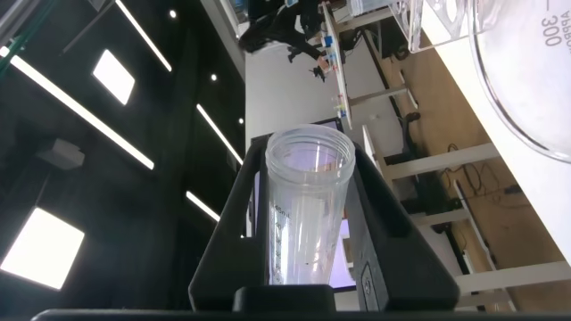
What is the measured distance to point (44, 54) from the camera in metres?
2.916

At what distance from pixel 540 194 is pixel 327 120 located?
353.7 centimetres

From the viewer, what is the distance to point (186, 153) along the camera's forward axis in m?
4.580

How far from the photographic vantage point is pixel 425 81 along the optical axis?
255.1 cm

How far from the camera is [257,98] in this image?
4.459m

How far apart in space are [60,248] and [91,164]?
99.7cm

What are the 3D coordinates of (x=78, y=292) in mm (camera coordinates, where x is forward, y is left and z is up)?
(2822, 2005, -1318)

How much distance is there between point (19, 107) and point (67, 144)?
490mm

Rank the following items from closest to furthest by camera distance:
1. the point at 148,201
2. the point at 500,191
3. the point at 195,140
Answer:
the point at 500,191, the point at 148,201, the point at 195,140

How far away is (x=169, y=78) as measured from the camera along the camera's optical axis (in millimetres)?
4519

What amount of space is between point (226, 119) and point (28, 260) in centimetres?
393.0

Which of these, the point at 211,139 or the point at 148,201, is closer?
the point at 148,201

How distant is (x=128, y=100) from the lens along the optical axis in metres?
3.796

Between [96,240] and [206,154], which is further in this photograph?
[206,154]

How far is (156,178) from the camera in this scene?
397.0 centimetres

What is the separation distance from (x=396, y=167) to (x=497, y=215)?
2.809ft

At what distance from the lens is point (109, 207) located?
3.288 m

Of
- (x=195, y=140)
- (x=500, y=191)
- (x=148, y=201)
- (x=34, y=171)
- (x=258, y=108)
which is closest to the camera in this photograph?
(x=500, y=191)

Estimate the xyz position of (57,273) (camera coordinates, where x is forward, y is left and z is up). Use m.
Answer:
(2.462, 1.926, -0.980)

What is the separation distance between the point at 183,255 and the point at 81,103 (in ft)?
7.858

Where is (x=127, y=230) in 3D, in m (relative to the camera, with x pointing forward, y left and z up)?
(3.443, 1.844, -0.850)

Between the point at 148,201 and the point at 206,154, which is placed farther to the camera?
the point at 206,154

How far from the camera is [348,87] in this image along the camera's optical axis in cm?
425.9
